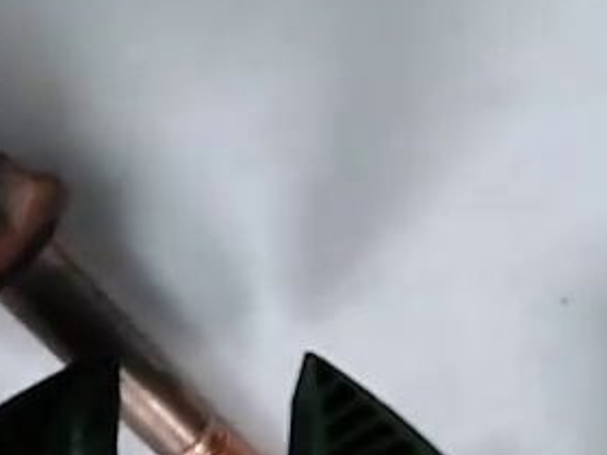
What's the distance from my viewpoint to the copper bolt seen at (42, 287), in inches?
About 4.8in
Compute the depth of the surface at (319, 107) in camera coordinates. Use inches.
About 5.0in
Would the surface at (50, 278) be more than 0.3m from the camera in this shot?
No
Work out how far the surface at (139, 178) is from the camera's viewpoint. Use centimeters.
About 12.6cm
